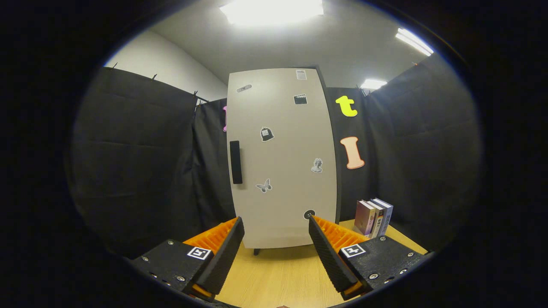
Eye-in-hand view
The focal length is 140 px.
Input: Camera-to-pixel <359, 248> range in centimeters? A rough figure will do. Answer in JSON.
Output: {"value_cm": 6}
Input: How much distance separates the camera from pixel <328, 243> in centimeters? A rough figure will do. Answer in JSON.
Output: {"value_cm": 9}
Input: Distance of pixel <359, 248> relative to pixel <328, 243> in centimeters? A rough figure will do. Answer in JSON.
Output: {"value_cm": 3}
